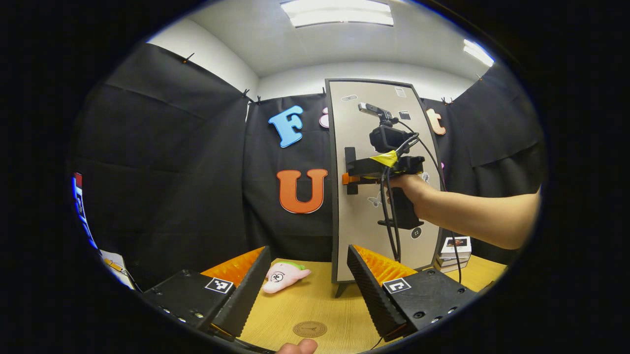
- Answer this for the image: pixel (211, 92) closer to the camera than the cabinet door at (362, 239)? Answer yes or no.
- no
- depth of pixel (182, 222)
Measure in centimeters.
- About 54.4 centimeters.
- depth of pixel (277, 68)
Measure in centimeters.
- Estimated at 151.3 centimeters.
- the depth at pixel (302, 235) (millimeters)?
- That's 849 millimeters.
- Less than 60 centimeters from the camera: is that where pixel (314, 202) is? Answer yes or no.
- no
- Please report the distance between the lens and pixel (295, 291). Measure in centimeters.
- 47.8 centimeters.
